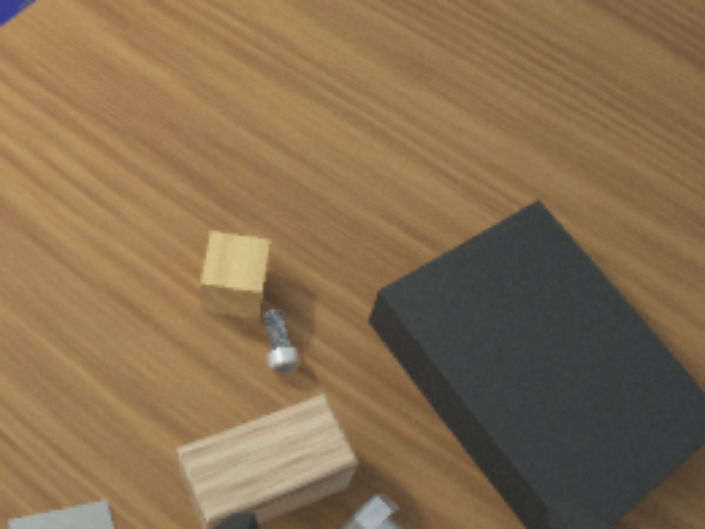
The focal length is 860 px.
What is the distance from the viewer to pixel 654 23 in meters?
0.60

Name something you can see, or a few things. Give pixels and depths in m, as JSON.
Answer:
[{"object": "cube", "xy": [234, 275], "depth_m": 0.413}, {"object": "box", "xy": [543, 373], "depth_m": 0.402}]

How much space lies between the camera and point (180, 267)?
1.459 feet

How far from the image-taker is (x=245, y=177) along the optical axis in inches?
18.85

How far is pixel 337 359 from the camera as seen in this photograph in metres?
0.43

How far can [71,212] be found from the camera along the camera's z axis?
451mm

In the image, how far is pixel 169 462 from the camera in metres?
0.39

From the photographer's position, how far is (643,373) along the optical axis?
1.342ft
